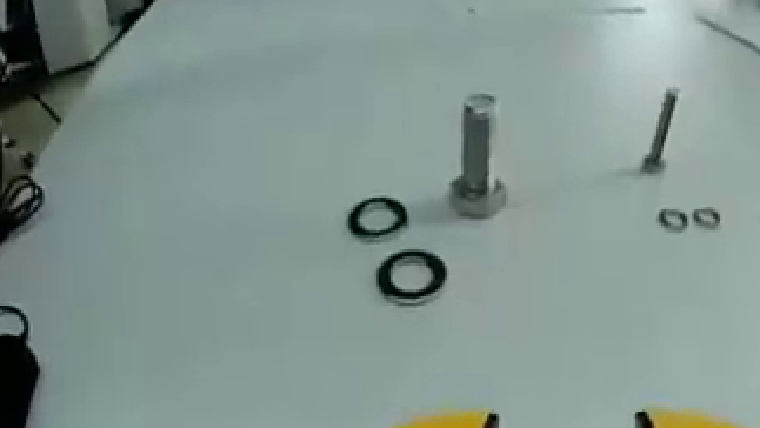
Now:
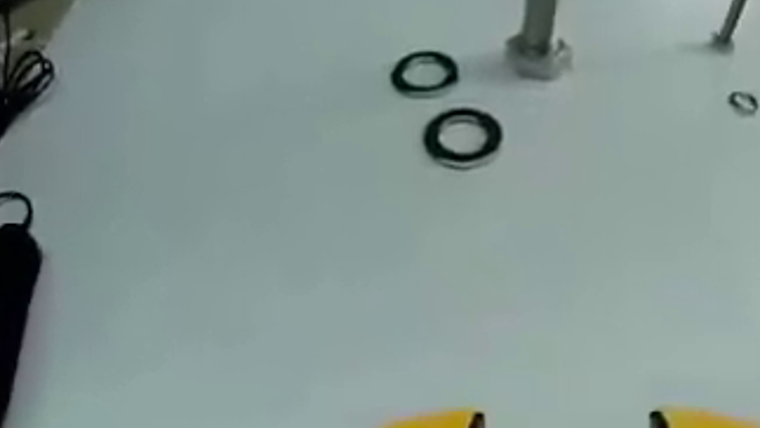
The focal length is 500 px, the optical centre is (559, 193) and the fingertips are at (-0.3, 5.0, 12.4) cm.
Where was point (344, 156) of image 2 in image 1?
[306, 295]
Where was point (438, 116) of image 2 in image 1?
[389, 258]
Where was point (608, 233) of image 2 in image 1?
[545, 355]
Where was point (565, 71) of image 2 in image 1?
[502, 209]
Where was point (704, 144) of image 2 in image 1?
[636, 263]
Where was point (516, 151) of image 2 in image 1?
[460, 287]
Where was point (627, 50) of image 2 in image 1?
[562, 181]
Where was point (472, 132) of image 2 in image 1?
[419, 272]
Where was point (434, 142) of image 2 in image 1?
[385, 282]
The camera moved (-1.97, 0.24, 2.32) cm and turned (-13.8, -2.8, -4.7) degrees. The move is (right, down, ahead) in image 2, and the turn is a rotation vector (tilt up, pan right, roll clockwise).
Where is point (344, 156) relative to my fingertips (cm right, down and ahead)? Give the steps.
In image 1: (306, 295)
Lens distortion: too large to triangulate
Depth ≈ 20.8 cm
Right of the camera ≈ -9.6 cm
Down from the camera ≈ -1.6 cm
From the fingertips = (right, down, depth) - fingertips = (-9.6, -1.6, 20.8) - (-0.3, 5.0, 12.4) = (-9.3, -6.6, 8.4) cm
Between the fingers? no
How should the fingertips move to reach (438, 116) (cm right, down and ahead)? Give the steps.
In image 1: (389, 258)
Lens distortion: too large to triangulate
Depth ≈ 22.9 cm
Right of the camera ≈ -5.7 cm
Down from the camera ≈ -3.6 cm
From the fingertips = (right, down, depth) - fingertips = (-5.7, -3.6, 22.9) - (-0.3, 5.0, 12.4) = (-5.4, -8.6, 10.5) cm
Between the fingers? no
